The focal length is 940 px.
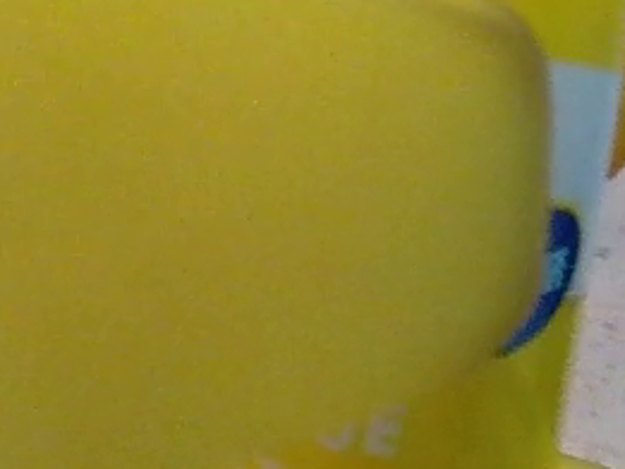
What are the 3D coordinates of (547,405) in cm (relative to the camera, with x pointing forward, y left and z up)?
(5.5, -1.3, -1.0)

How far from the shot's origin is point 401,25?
1.37 inches

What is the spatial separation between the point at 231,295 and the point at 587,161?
0.071ft

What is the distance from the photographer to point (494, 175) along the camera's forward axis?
1.49 inches

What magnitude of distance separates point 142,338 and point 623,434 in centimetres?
33.9

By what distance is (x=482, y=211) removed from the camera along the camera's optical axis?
0.038 m

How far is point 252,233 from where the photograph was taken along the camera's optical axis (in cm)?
3.6

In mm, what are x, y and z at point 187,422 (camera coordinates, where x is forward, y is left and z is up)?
(38, 5, -7)

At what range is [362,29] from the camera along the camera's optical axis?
0.034 metres

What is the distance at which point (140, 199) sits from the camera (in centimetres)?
3.4

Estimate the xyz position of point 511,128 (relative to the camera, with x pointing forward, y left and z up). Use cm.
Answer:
(3.8, -0.8, 0.4)

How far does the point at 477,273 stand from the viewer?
39 mm

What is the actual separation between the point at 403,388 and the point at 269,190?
0.037 feet

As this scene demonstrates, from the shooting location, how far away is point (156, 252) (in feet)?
0.114

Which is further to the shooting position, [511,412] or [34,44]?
[511,412]

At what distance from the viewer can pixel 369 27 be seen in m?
0.034
